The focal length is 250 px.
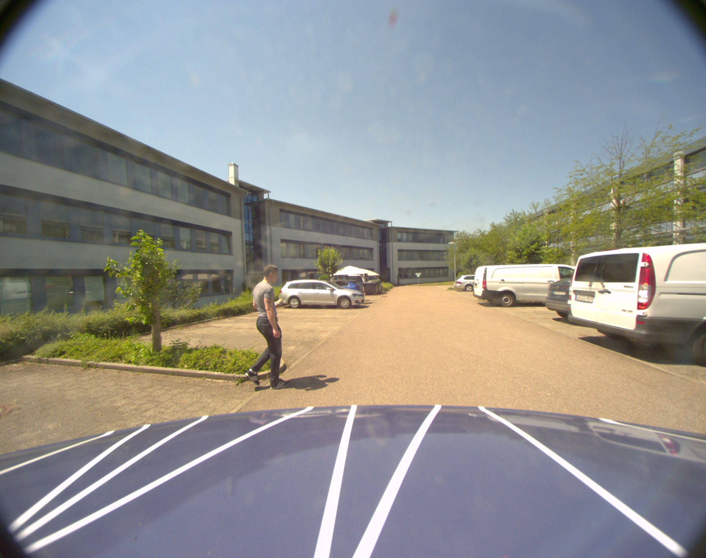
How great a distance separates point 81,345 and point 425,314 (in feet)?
33.8

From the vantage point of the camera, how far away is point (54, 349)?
202 inches

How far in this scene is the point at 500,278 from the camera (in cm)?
1088

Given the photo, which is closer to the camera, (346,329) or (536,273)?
(346,329)

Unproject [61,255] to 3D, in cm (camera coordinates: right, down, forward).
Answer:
(-1295, -117, 1096)

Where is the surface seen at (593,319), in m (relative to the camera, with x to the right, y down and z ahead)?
(4.61, 0.73, 4.79)

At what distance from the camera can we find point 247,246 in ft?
78.8

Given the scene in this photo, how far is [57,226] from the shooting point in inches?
435

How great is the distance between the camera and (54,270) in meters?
10.7

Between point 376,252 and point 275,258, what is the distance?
18.6m

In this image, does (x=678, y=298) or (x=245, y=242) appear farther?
(x=245, y=242)

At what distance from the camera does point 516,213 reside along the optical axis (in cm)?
2953

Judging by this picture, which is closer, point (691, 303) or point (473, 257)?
point (691, 303)

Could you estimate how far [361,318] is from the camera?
399 inches

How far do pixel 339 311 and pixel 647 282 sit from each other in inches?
402

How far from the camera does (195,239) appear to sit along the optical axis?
17637 mm

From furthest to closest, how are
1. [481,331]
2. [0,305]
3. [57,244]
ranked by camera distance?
[57,244] → [0,305] → [481,331]

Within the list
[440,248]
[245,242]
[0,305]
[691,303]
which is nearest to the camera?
[691,303]

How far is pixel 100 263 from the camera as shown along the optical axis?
1228 cm

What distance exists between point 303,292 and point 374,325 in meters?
5.42

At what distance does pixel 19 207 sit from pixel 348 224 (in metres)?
28.3

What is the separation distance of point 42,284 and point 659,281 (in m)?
19.0

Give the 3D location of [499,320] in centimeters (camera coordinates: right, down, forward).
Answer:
(501, 134, 854)
